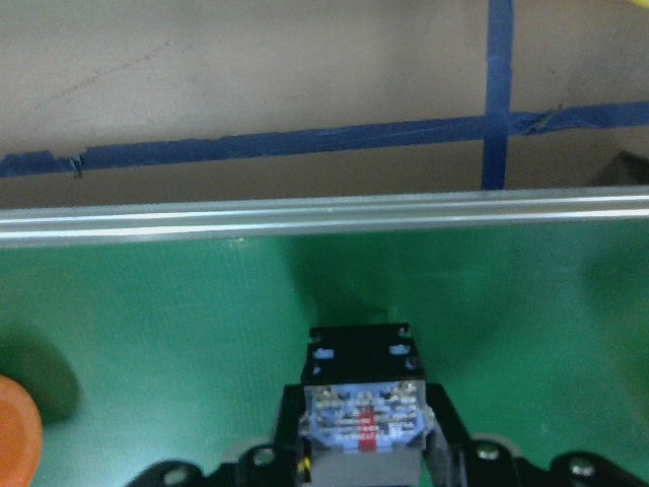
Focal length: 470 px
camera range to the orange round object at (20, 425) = 168 mm
